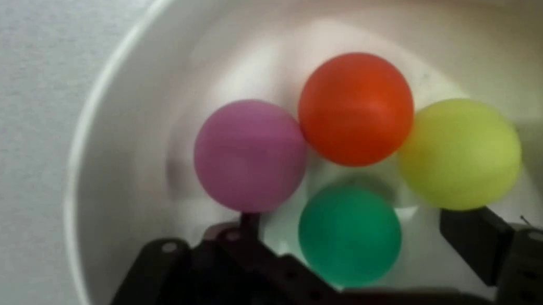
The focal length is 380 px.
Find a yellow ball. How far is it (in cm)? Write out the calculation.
Location: (460, 154)
Endpoints: (459, 98), (459, 210)
Apparent size = 210 - 98 = 112 px
Real size: about 3.9 cm
Distance = focal length * real size / apparent size = 380 * 3.9 / 112 = 13.2 cm
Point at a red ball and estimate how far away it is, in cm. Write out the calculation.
Location: (356, 109)
Endpoints: (315, 150), (397, 68)
Apparent size = sqrt((397 - 315)^2 + (150 - 68)^2) = 116 px
Real size: about 3.8 cm
Distance = focal length * real size / apparent size = 380 * 3.8 / 116 = 12.4 cm
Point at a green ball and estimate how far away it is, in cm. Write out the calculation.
Location: (350, 235)
Endpoints: (299, 244), (399, 221)
Apparent size = sqrt((399 - 299)^2 + (244 - 221)^2) = 103 px
Real size: about 3.9 cm
Distance = focal length * real size / apparent size = 380 * 3.9 / 103 = 14.4 cm
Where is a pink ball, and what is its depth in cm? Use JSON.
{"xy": [250, 156], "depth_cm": 12.9}
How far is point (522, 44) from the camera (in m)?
0.125
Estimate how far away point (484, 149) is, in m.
0.123
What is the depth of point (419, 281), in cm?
17.8
